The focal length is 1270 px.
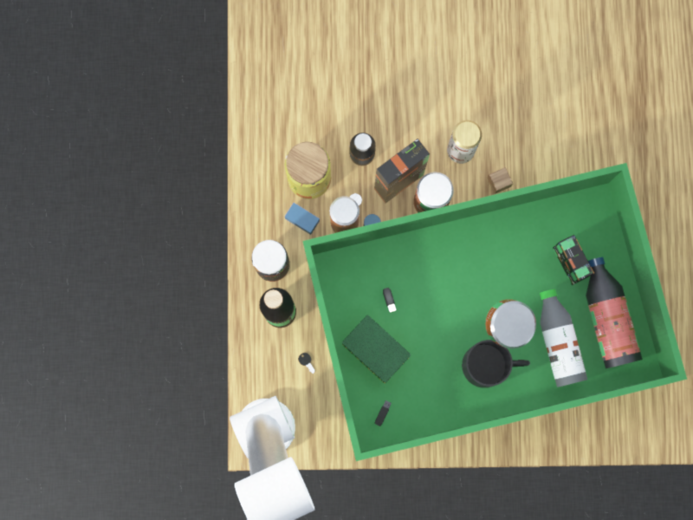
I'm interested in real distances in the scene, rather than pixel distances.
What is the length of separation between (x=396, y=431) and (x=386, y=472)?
855mm

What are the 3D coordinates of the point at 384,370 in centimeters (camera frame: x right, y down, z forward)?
(6.9, 20.2, 231.6)

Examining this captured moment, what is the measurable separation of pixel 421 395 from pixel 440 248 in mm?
278

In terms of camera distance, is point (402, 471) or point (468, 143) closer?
point (468, 143)

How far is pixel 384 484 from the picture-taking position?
3159mm

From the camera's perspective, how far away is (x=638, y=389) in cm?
222.9

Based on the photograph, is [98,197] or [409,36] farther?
[98,197]

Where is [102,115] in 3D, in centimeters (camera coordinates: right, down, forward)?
(-63.2, -37.4, 328.7)

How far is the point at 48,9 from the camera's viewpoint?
3.33 m

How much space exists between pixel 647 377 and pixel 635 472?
2.912 feet

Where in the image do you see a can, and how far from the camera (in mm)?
(344, 214), 2257 mm

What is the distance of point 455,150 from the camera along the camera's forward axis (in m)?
2.32

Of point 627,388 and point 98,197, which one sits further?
point 98,197

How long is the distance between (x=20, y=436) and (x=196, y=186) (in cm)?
76.7

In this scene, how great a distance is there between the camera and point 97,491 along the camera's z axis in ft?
10.36

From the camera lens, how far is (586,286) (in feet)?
7.78

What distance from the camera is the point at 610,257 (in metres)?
2.38

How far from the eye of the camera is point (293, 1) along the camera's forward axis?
8.037 ft
